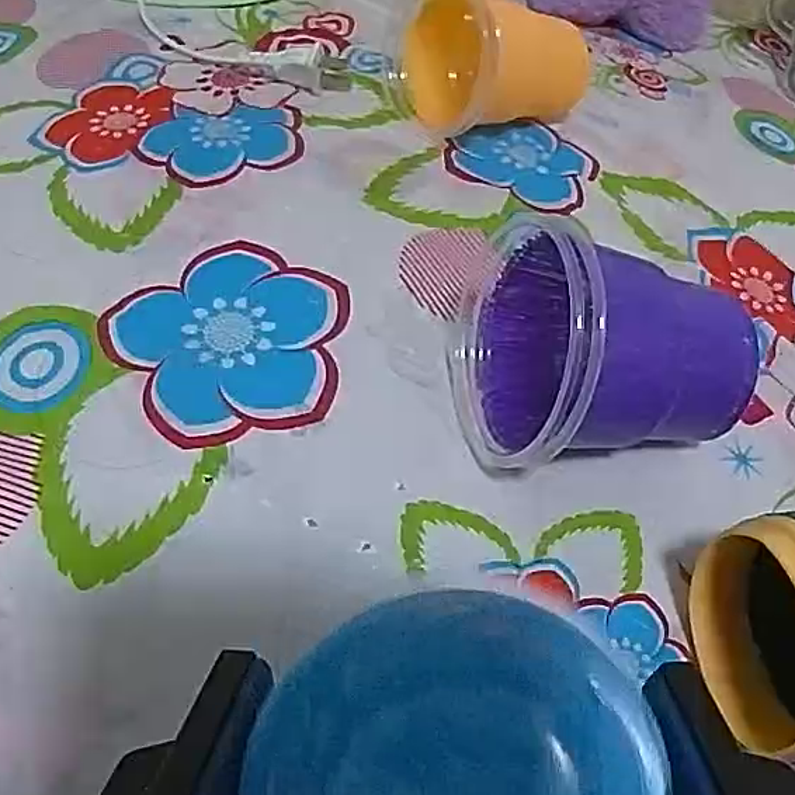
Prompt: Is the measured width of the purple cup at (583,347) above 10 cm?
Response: No

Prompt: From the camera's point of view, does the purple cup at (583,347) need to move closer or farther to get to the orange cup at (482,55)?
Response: farther

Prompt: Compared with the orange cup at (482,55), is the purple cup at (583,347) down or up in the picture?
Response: down

